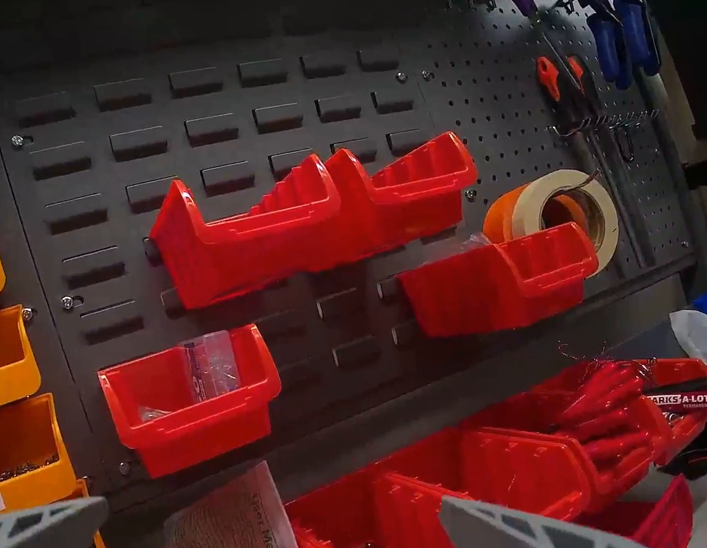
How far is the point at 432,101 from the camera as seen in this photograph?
2.115 ft

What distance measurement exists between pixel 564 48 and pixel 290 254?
644 mm

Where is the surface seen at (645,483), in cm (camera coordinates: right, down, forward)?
(35.4, 24.0, 59.5)

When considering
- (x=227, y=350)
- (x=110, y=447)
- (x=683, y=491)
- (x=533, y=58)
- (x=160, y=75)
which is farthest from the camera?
(x=533, y=58)

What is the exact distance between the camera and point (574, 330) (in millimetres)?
682

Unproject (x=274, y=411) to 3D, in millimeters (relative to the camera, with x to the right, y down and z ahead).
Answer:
(-71, 128, 475)

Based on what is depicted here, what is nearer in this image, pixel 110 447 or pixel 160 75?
pixel 110 447

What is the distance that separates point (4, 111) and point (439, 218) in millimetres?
386

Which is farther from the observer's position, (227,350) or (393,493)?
(393,493)

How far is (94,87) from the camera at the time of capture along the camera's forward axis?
0.461 meters

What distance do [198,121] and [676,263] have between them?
0.725 meters

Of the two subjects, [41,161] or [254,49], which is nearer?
[41,161]

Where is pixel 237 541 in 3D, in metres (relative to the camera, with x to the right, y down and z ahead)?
(-0.080, 0.192, 0.343)

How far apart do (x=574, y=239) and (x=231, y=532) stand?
0.386 m

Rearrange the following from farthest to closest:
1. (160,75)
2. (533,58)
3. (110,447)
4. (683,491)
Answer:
(533,58), (160,75), (683,491), (110,447)

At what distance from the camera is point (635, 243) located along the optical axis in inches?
29.02

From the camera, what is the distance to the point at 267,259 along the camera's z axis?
13.80 inches

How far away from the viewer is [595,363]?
23.35 inches

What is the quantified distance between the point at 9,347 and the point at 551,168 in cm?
66.4

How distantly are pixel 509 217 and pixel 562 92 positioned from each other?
0.252 meters

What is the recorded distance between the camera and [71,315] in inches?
16.06

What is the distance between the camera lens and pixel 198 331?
1.499 ft

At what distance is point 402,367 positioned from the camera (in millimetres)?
550
